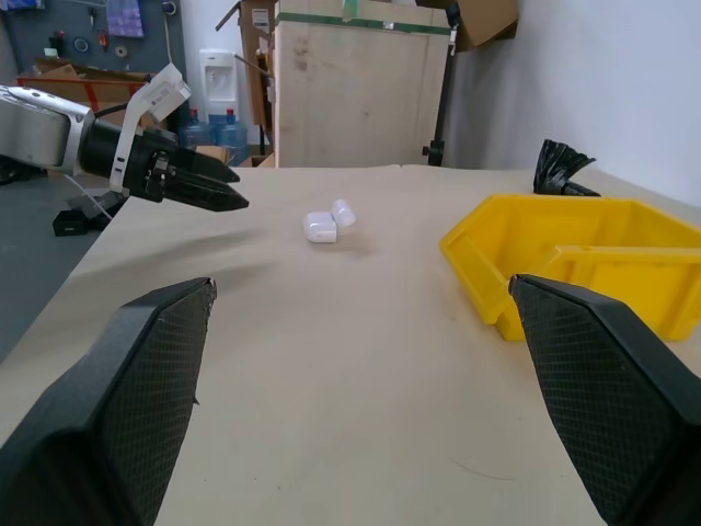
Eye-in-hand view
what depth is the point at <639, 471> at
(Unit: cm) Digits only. 6.2
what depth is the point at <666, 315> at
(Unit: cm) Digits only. 31.2
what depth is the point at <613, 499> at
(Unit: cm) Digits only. 6.7
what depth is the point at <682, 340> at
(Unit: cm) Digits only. 32.7
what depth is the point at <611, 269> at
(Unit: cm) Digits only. 28.6
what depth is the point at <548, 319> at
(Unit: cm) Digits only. 8.8
